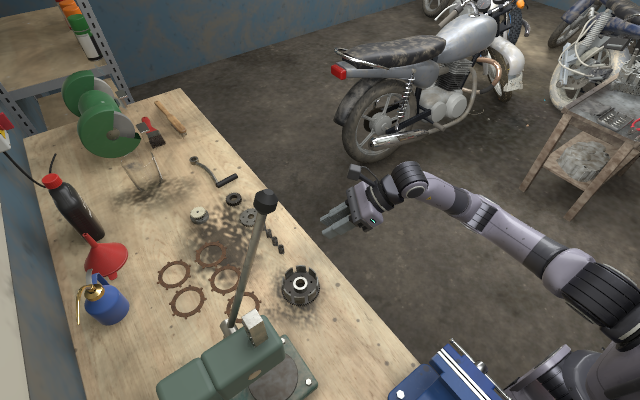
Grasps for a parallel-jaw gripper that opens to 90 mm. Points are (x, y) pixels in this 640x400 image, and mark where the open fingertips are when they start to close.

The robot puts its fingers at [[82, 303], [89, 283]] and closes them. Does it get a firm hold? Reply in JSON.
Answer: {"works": false, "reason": "finger_hits_object"}

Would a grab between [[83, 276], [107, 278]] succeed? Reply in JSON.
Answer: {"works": true}

